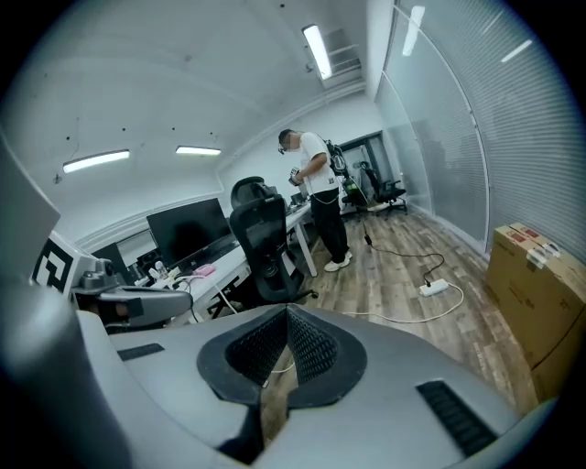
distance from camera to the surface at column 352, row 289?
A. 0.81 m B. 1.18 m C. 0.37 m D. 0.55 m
B
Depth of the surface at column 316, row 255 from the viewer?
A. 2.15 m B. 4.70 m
A
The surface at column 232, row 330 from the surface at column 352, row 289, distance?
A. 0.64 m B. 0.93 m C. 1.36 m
C
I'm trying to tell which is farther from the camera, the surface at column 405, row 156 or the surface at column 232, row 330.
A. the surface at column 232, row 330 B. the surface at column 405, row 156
B
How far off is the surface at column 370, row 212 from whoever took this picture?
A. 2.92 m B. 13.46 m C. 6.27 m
A
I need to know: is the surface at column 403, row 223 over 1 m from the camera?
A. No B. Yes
B
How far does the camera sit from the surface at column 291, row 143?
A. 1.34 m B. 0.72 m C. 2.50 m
A
